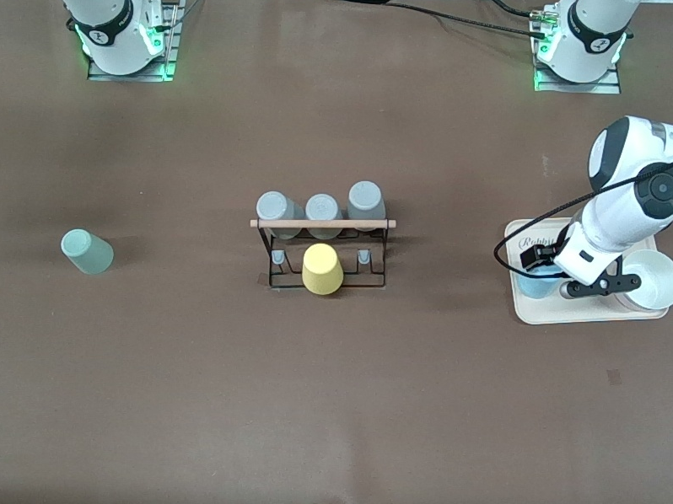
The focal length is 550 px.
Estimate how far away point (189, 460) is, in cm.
99.7
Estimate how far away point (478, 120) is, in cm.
123.3
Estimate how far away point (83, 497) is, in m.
0.977
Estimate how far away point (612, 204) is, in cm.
71.6
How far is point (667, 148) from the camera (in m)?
0.721
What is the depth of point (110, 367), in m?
1.051
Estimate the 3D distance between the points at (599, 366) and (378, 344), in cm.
42.5
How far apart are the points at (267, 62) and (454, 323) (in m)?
0.730
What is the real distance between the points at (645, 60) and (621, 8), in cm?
27.8
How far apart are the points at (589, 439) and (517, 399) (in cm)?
14.6
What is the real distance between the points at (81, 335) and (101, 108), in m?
0.525
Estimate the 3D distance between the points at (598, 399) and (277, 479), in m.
0.614
